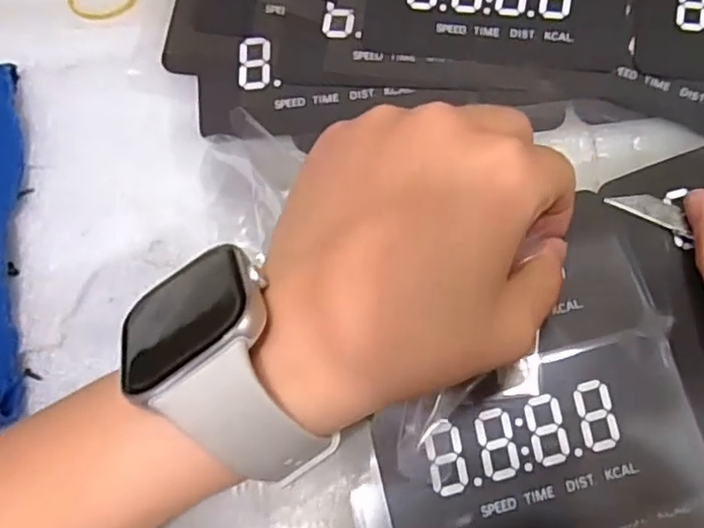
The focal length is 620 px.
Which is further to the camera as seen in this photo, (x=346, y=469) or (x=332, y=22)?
(x=332, y=22)

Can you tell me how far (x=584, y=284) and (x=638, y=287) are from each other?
2.1cm

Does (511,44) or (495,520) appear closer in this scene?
(495,520)

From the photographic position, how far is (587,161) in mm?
246

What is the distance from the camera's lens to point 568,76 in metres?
0.254

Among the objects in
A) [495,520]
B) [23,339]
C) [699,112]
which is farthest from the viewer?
[23,339]

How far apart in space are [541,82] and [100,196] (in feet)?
0.617

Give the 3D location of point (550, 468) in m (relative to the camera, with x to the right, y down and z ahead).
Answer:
(0.072, 0.074, 0.214)

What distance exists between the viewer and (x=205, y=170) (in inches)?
10.35

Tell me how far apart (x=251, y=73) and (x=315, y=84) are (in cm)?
2.9

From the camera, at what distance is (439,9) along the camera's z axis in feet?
0.889

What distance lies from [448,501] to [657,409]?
8.3cm

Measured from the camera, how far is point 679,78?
0.243 meters

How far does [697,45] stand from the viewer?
0.804 ft

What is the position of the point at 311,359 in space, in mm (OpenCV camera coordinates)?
(-9, 25, 163)

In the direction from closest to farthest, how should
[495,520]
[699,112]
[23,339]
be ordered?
[495,520] < [699,112] < [23,339]

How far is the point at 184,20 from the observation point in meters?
0.293

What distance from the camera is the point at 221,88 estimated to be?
0.277 metres

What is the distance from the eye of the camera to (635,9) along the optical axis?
0.835 feet

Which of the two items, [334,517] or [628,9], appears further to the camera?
[628,9]

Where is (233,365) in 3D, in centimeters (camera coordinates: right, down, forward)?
(-2.7, 2.5, 15.6)

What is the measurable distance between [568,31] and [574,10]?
0.010m

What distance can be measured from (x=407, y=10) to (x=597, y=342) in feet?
0.532
